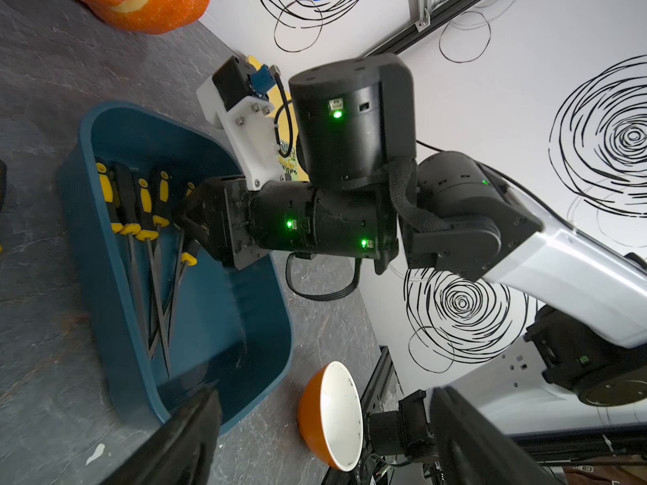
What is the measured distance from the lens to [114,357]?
0.583ft

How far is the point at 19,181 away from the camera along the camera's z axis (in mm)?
190

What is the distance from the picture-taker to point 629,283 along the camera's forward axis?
209 millimetres

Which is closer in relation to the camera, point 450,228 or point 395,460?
point 450,228

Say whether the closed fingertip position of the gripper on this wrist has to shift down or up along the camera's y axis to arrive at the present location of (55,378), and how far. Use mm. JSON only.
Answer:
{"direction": "down", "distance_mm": 30}

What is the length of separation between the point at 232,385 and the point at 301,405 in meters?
0.129

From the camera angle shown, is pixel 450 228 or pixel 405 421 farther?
pixel 405 421

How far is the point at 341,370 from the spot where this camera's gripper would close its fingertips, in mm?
329

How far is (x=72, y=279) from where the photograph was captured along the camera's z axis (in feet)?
0.647

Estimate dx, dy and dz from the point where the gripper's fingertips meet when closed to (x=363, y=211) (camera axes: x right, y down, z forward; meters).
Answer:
(0.027, -0.071, 0.090)

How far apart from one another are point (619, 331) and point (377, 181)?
0.263 m

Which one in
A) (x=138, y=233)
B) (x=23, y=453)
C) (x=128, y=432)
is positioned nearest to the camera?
(x=23, y=453)

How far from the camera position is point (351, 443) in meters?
0.373

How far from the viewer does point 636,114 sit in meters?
0.576

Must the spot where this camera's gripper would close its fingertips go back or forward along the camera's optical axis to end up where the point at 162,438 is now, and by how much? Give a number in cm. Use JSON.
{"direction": "back", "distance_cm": 2.7}

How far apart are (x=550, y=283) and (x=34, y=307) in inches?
14.35

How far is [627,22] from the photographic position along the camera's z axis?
0.578 metres

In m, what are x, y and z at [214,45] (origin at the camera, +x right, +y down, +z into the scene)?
(-0.201, -0.342, 0.505)

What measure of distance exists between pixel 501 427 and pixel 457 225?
2.619 feet

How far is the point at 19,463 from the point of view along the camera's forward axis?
14.9cm

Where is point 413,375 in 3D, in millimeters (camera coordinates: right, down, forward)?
(258, 359, 776)

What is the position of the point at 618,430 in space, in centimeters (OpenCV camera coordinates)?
(65.2, 38.9, 59.0)

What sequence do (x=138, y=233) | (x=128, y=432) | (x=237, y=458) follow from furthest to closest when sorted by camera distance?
(x=237, y=458) → (x=138, y=233) → (x=128, y=432)

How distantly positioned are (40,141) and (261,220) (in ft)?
0.584

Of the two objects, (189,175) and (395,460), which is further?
(395,460)

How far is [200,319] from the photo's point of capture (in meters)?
0.276

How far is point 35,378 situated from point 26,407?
0.047ft
